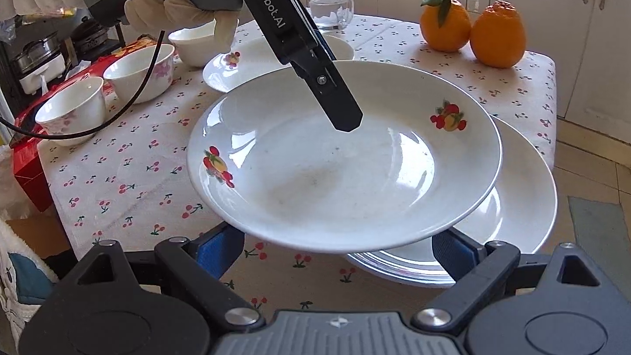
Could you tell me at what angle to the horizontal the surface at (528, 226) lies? 47°
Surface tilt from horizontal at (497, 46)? 89°
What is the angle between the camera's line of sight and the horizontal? 44°
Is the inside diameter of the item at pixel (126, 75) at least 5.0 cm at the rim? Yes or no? Yes
